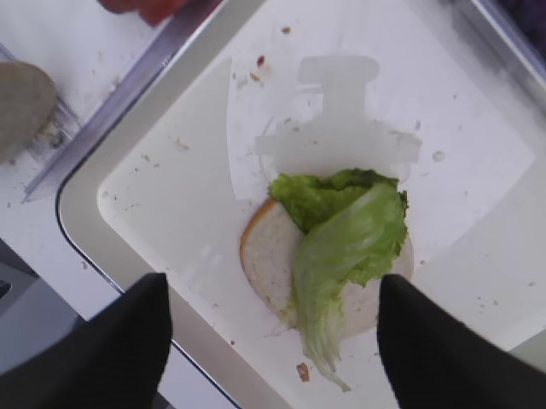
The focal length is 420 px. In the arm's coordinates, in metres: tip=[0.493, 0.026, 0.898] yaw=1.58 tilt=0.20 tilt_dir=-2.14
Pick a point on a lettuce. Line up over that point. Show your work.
Lettuce: at (350, 239)
Spot straight below the gripper: (306, 206)
Offset right in the picture ≈ 0.022 m
Offset up in the picture ≈ -0.007 m
Picture right, in the arm's axes = (cos(yaw), sin(yaw)) = (cos(1.58), sin(1.58)) = (-0.009, 1.000)
Picture up, in the arm's axes = (-sin(yaw), cos(yaw)) = (-1.000, -0.009)
Move = offset right × picture right + offset up × picture up = 0.022 × (-0.009, 1.000) + (-0.007) × (-1.000, -0.009) = (0.007, 0.022) m
Target = tip + move = (0.493, 0.026) + (0.007, 0.022) = (0.500, 0.048) m
Length of the move = √(0.007² + 0.022²) = 0.023 m
Already lined up (within 0.02 m)? 0.023 ≥ 0.02, so no
